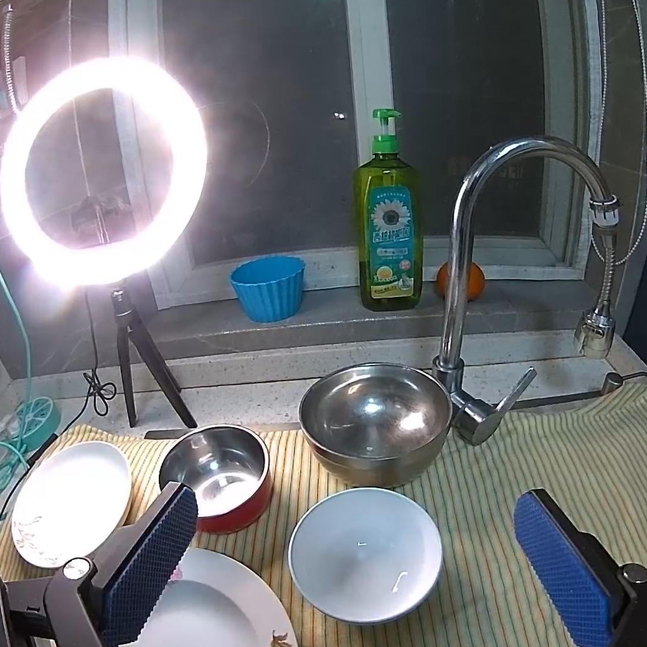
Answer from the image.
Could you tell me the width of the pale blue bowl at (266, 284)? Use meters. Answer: My estimate is 0.098 meters.
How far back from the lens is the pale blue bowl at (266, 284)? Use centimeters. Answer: Depth: 49.7 centimeters.
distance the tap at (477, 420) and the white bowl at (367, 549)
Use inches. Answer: ~7.1 inches
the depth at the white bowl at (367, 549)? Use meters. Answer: 0.287 meters or so.
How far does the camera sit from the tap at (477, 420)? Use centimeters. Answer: It's about 38.4 centimeters away.
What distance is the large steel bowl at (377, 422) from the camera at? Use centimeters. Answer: Roughly 40.0 centimeters from the viewpoint.
